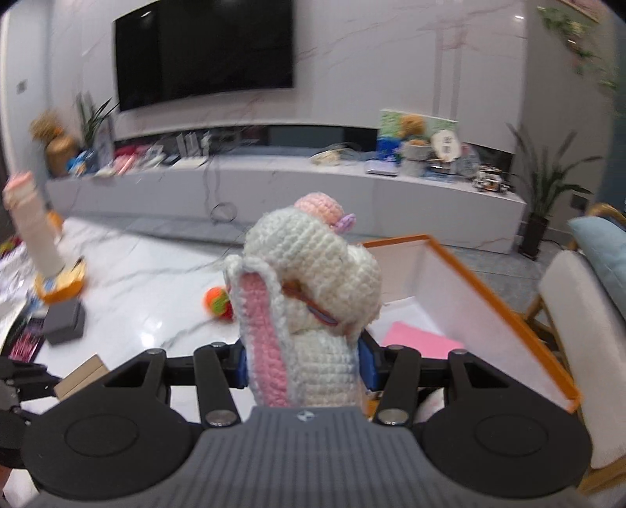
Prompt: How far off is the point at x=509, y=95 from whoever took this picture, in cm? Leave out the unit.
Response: 107.3

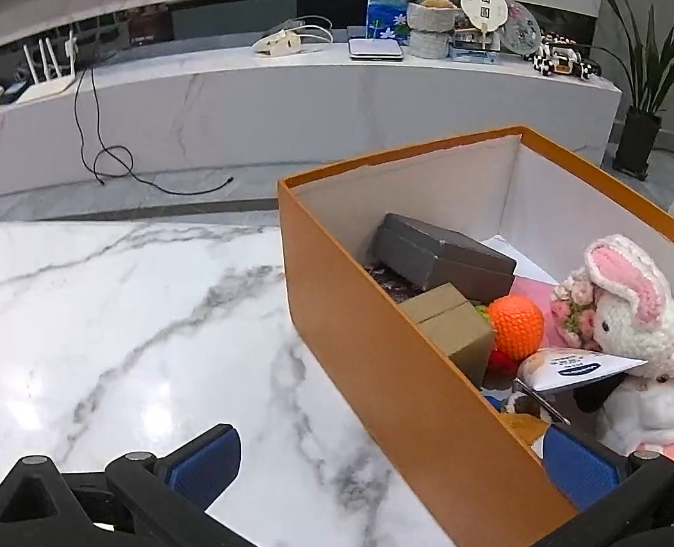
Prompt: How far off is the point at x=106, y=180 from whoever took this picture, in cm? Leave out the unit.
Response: 139.6

